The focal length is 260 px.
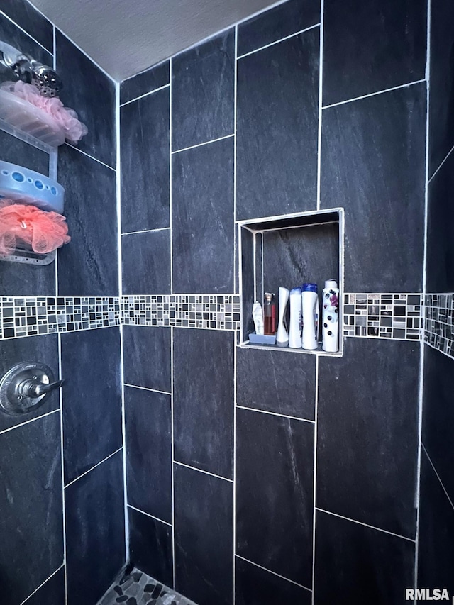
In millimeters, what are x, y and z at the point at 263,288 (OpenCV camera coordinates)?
(138, -54, 966)

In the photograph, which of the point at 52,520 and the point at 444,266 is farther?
the point at 52,520

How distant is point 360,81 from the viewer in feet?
2.28

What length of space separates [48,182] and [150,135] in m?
0.47

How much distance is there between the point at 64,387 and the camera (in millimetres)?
875

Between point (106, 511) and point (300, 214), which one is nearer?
point (300, 214)

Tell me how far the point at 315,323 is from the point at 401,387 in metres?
0.28

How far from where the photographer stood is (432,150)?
62cm

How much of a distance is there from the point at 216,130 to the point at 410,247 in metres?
0.72

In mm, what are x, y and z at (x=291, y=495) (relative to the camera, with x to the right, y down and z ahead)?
(206, 613, 811)

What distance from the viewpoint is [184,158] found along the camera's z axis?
3.07 ft

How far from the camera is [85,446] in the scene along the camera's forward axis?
95 cm

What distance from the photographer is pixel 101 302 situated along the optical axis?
3.34 ft

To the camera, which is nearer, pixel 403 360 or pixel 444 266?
pixel 444 266

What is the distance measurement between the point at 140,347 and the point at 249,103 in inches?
38.2

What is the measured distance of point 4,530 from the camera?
703mm

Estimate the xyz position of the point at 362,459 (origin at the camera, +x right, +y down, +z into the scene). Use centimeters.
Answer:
(38, 44, 72)

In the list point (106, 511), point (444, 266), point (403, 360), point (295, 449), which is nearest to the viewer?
point (444, 266)

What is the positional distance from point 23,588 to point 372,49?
5.89 ft

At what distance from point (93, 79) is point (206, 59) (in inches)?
17.2

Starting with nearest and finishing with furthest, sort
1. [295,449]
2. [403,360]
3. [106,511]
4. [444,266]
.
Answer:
[444,266] → [403,360] → [295,449] → [106,511]

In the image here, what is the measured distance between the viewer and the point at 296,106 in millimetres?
769

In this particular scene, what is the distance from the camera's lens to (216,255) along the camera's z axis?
90 cm
